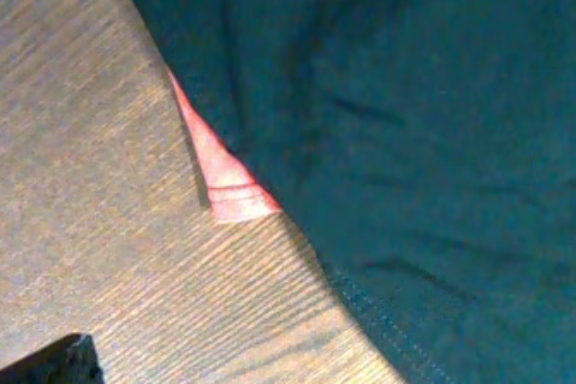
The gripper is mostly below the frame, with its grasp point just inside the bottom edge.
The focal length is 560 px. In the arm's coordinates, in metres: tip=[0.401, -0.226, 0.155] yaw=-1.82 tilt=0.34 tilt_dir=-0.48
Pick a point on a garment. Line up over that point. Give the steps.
Garment: at (544, 62)
Going straight down, the gripper lands at: (335, 210)
Error right in the image ~ 0.087 m
Error up in the image ~ 0.062 m
Image right, in the arm's axes = (cos(yaw), sin(yaw)) = (cos(-1.82), sin(-1.82)) = (-0.247, -0.969)
Image up, in the arm's axes = (-sin(yaw), cos(yaw)) = (0.969, -0.247)
Move = error right * image right + error up * image up = 0.087 * (-0.247, -0.969) + 0.062 * (0.969, -0.247) = (0.039, -0.100) m
Goal = tip + move = (0.401, -0.226) + (0.039, -0.100) = (0.440, -0.326) m
Length of the move = sqrt(0.039**2 + (-0.100)**2) = 0.107 m
Lined up before the move (within 0.02 m)? 0.107 >= 0.02, so no
